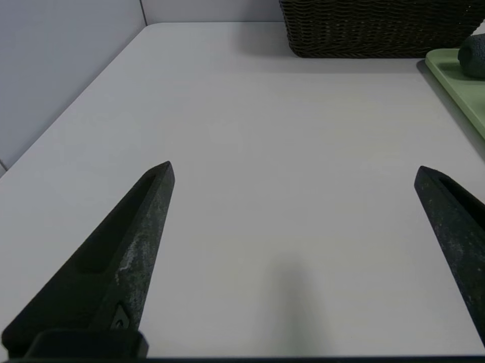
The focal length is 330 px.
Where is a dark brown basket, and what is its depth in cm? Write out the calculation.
Location: (336, 28)
Endpoints: (286, 28), (475, 28)
Apparent span = 475 - 286 = 189 px
True span ~ 23.7 cm
Distance = focal length * true span / apparent span = 330 * 23.7 / 189 = 41.4 cm
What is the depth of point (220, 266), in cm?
20.7
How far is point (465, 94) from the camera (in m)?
0.363
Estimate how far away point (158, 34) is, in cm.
53.6
